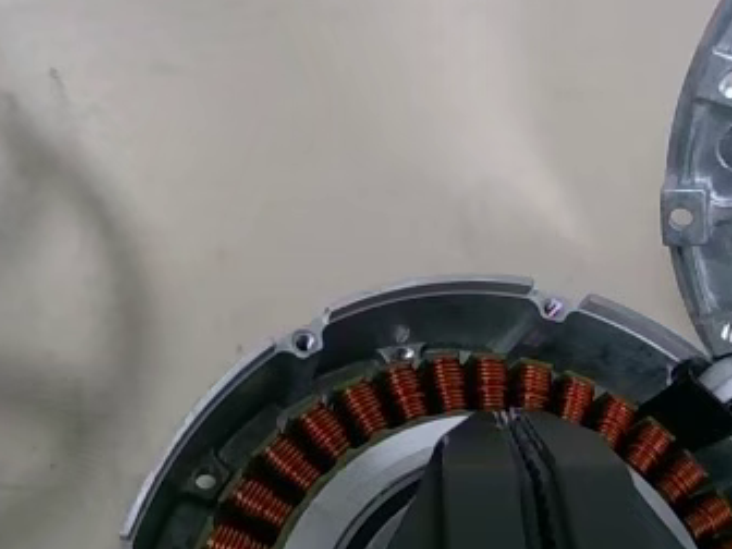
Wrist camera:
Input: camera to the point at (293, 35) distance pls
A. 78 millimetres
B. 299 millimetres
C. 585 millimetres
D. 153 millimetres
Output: D. 153 millimetres
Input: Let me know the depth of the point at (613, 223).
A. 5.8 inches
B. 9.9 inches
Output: A. 5.8 inches
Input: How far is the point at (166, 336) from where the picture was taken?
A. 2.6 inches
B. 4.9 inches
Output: B. 4.9 inches
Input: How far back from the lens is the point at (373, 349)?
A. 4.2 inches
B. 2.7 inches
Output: A. 4.2 inches
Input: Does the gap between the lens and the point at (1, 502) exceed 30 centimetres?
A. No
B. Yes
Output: A. No
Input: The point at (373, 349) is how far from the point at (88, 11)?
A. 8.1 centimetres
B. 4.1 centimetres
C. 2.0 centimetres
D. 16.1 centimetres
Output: A. 8.1 centimetres
